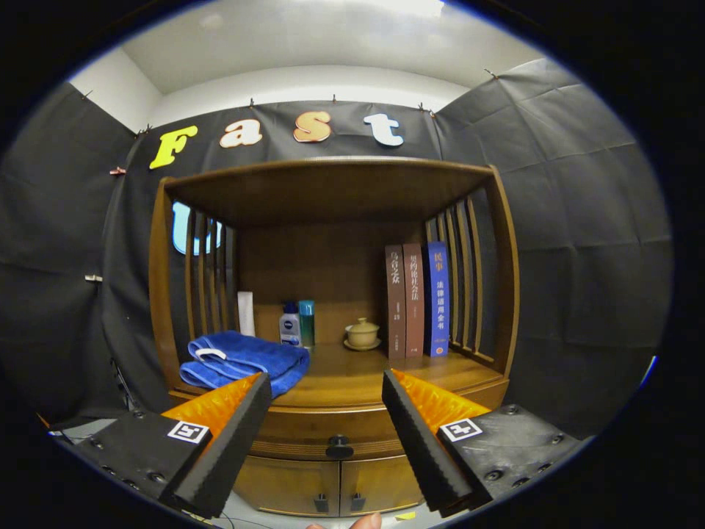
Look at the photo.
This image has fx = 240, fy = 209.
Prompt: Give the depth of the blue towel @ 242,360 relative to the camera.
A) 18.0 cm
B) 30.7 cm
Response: B

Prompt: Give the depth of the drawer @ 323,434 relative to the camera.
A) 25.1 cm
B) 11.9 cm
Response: A

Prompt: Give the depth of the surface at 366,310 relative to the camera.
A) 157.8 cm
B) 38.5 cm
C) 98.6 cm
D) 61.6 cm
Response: D

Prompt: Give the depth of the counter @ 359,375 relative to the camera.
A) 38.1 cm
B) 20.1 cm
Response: A

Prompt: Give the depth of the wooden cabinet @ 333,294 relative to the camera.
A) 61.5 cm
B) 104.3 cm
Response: A

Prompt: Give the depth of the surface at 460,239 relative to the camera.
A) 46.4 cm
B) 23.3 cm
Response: A

